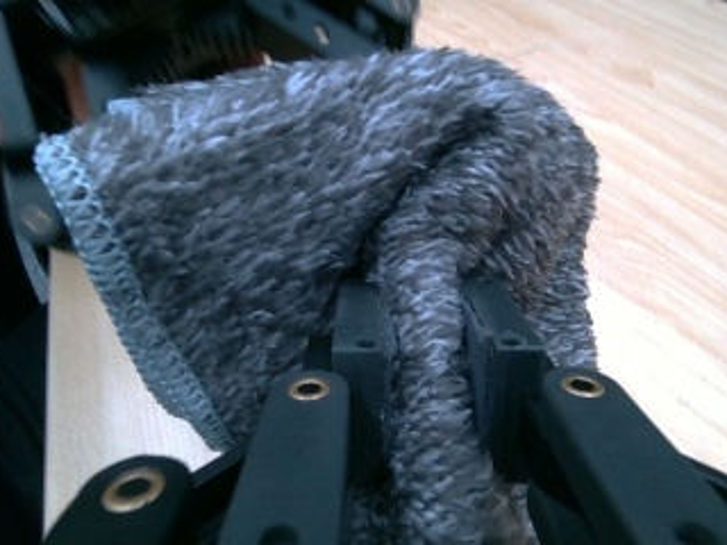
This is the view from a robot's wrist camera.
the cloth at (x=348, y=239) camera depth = 0.086 m.
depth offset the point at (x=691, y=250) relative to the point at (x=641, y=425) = 0.186 m.
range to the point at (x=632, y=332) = 0.214 m.
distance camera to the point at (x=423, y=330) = 0.082 m.
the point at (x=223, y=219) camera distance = 0.078 m.
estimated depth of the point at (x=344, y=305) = 0.084 m.
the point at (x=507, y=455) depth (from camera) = 0.077 m.
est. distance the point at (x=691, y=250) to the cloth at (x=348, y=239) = 0.232 m.
